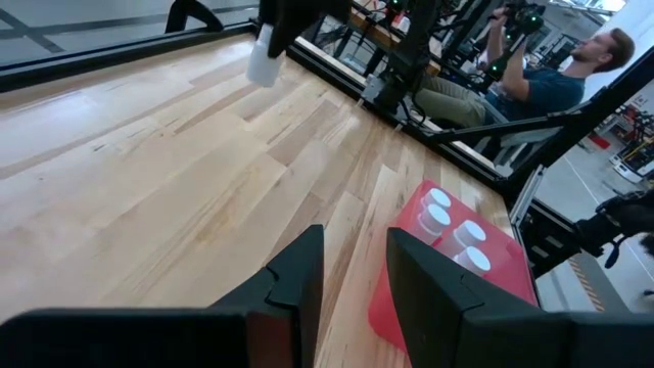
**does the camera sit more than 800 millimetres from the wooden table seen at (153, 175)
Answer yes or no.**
no

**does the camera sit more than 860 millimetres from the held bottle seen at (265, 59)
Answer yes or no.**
no

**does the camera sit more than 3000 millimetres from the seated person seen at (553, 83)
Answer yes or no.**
no

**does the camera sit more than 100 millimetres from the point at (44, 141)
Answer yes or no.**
yes

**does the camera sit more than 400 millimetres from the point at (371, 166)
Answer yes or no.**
yes

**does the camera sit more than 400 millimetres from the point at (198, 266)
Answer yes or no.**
no

